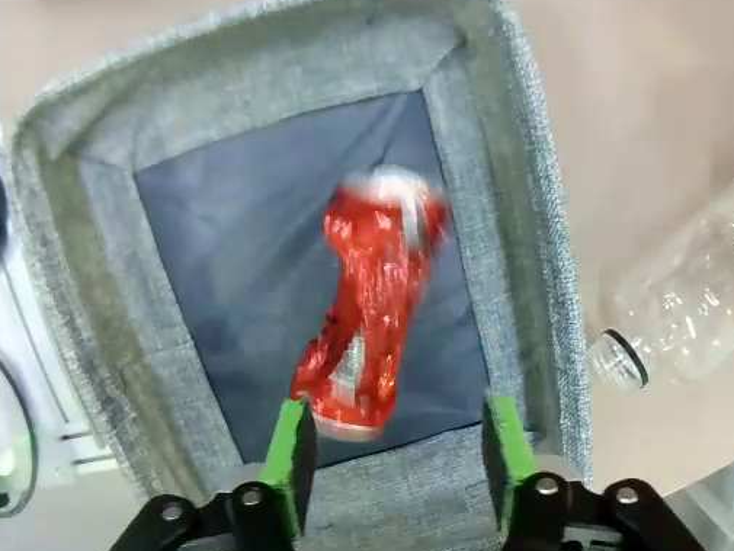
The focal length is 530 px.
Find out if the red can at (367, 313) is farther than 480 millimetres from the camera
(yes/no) No.
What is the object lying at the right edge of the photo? It is a clear plastic bottle.
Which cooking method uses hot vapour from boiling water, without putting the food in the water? steaming
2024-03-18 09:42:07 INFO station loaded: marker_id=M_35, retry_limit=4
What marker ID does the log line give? M_35
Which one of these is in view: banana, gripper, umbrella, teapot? Gripper
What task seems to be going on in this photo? putting a crushed can in a bin
